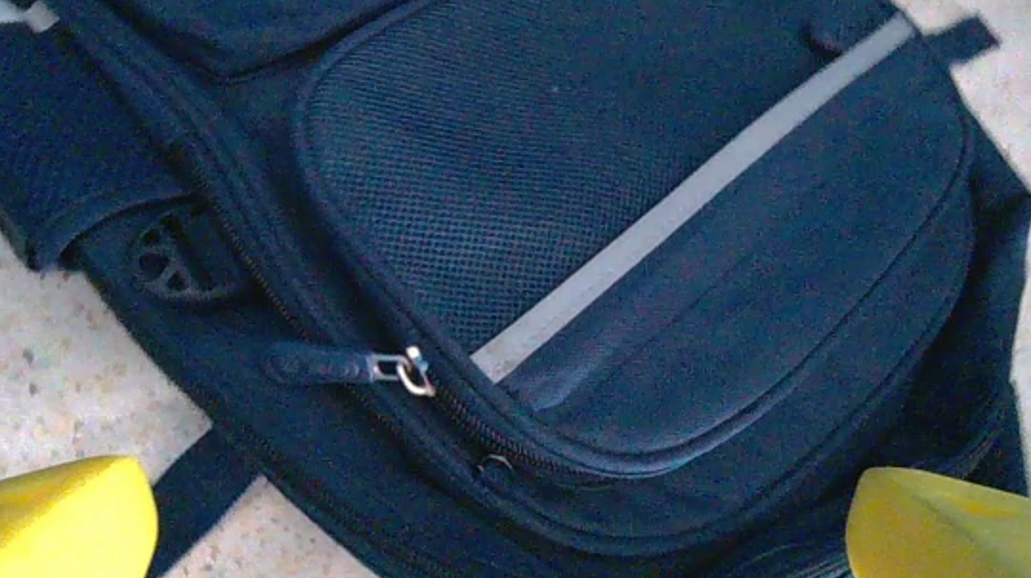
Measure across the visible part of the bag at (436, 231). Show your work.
Real span: about 35.5 cm
Edges: (4, 231), (1026, 231)
Span in the image = 1026 - 4 = 1022 px
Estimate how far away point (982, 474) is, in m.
0.244
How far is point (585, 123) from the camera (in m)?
0.226
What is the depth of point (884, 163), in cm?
25.7
